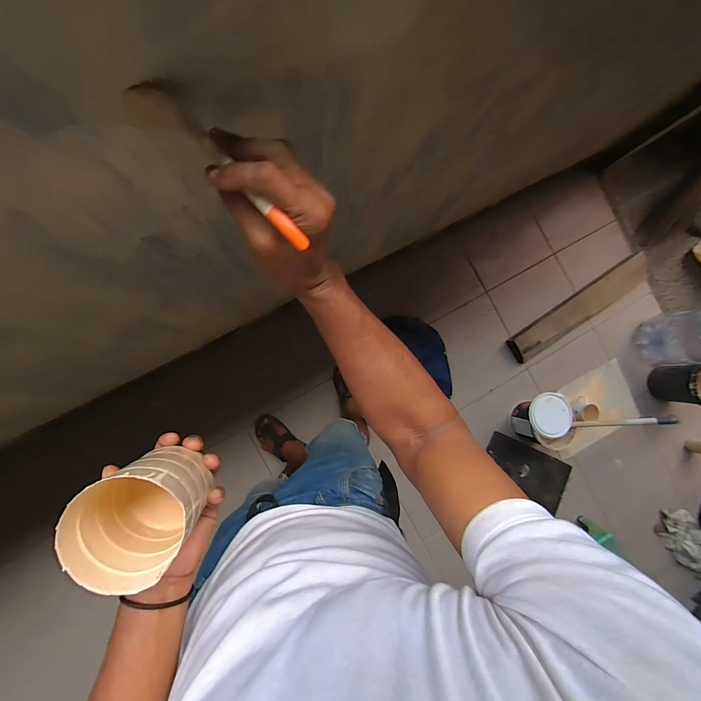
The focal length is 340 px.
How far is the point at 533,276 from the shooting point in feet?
4.987

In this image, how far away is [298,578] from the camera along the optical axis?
0.331 meters

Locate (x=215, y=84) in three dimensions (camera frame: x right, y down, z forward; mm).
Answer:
(-112, -221, 281)

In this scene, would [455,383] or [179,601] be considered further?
[455,383]

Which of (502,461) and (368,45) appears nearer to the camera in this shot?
(368,45)

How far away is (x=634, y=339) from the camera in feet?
5.262

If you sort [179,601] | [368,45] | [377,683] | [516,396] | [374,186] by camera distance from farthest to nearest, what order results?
[516,396]
[374,186]
[179,601]
[368,45]
[377,683]

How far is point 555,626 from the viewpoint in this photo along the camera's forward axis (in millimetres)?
183

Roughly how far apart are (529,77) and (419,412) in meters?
0.571

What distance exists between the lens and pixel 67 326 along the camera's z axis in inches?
21.83

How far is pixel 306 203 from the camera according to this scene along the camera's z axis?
0.262 meters

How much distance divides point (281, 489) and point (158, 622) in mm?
268

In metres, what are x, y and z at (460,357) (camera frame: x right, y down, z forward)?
(0.477, 0.030, 1.463)

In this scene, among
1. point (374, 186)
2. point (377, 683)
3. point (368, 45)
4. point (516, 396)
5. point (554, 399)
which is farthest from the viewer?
point (516, 396)

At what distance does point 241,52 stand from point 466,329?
136.9 centimetres

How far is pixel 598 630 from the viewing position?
0.176 m

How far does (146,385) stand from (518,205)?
5.707 ft

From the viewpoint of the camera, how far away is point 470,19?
361 mm

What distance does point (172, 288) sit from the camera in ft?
2.143

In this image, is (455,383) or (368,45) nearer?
(368,45)

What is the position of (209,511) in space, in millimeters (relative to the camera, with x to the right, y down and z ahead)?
(-160, 183, 383)

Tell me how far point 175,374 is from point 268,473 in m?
0.522

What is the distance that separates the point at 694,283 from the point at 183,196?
2182 mm
